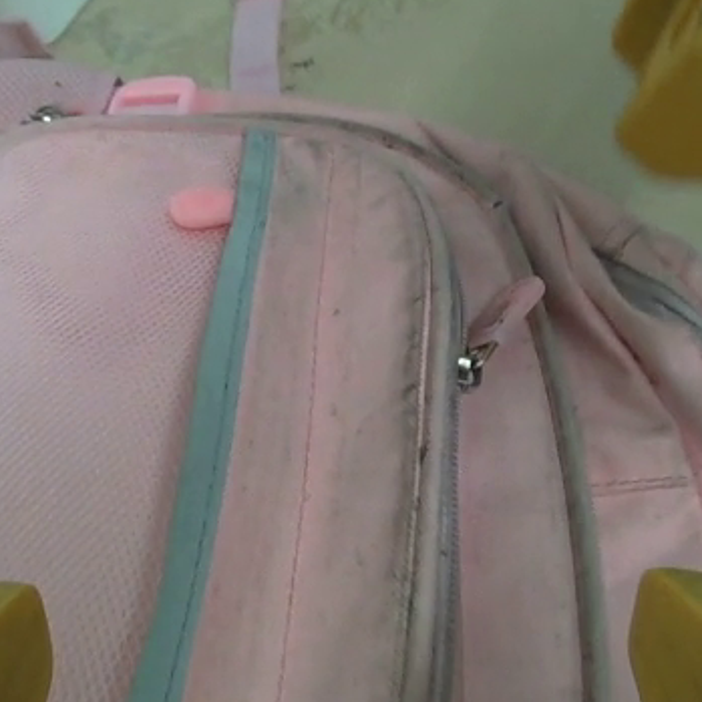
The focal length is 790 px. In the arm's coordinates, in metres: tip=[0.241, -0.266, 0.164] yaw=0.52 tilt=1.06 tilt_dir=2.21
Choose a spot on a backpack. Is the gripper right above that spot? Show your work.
Backpack: pixel (344, 389)
Spot straight below the gripper: (411, 700)
Offset right in the image ≈ -0.011 m
Offset up in the image ≈ 0.066 m
Image right, in the arm's axes = (cos(yaw), sin(yaw)) = (cos(0.52), sin(0.52)) = (0.868, 0.497)
Image up, in the arm's axes = (-sin(yaw), cos(yaw)) = (-0.497, 0.868)
Move = offset right * image right + offset up * image up = -0.011 * (0.868, 0.497) + 0.066 * (-0.497, 0.868) = (-0.042, 0.052) m
New position = tip + move = (0.241, -0.266) + (-0.042, 0.052) = (0.199, -0.214) m
Distance to move = sqrt((-0.042)^2 + 0.052^2) = 0.067 m
Lined up (within 0.02 m)? 0.067 >= 0.02, so no
